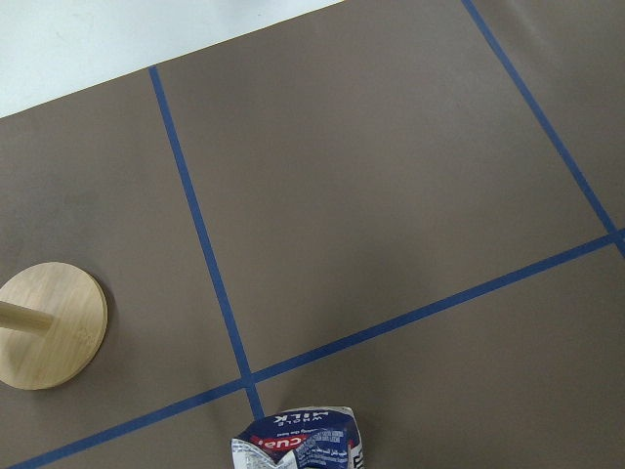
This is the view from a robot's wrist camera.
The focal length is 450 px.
Quick one: how much further out is the point at [212, 159] than the point at [581, 304]? A rough figure will do. Just about 0.07 m.
Quick one: how much further out is the point at [108, 30] than the point at [44, 118]? A rough figure will do. Just about 0.11 m.
What distance is the point at [472, 220] from the camera at? A rough figure will do. It's 0.48 m away.
The point at [166, 138] — depth? A rough figure will do. 0.53 m.
How far from the camera would you say the point at [404, 184] is? A rough figure will do. About 0.49 m.
